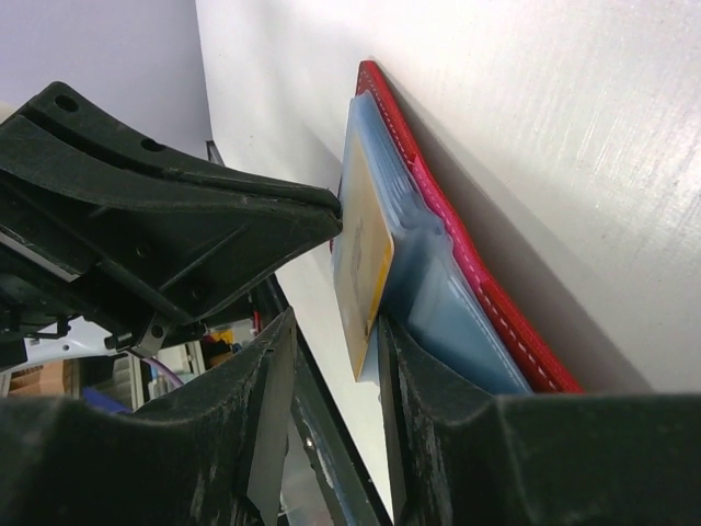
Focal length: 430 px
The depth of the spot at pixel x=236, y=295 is 7.5 in.
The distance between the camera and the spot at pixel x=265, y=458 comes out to 3.8 in.
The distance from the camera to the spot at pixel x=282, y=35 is 9.4 in.
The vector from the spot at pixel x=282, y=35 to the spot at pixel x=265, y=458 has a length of 8.8 in.
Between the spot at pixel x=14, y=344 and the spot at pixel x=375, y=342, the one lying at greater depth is the spot at pixel x=14, y=344.
